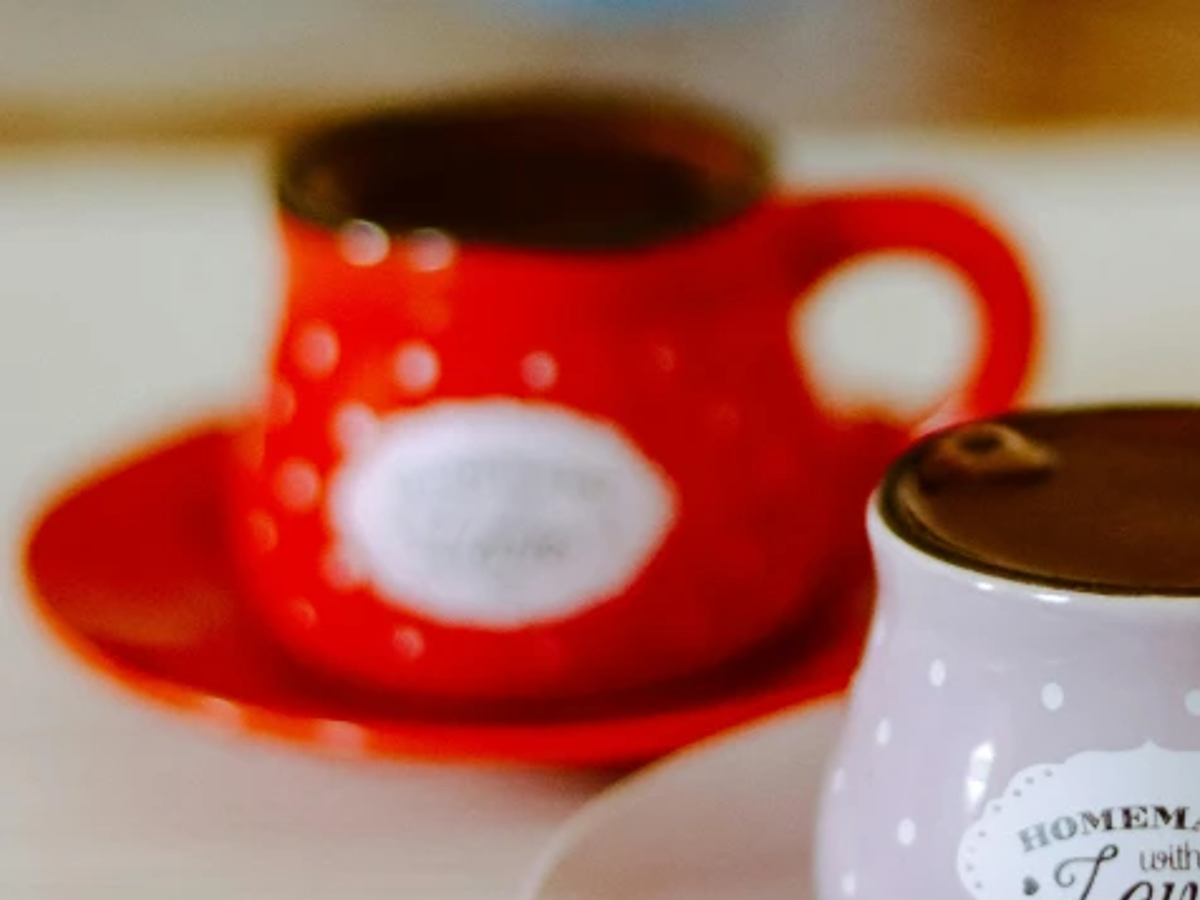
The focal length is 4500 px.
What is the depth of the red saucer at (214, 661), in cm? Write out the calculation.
Endpoints: (27, 596), (867, 590)
Physical size ≈ 9.0 cm
Size in pixels = sqrt((867 - 27)^2 + (596 - 590)^2) = 840 px
Distance from the camera = focal length * physical size / size in pixels = 4500 * 9.0 / 840 = 48.2 cm
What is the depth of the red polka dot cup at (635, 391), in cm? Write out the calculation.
Endpoints: (261, 391), (1025, 391)
Physical size ≈ 7.8 cm
Size in pixels = 1025 - 261 = 764 px
Distance from the camera = focal length * physical size / size in pixels = 4500 * 7.8 / 764 = 45.9 cm
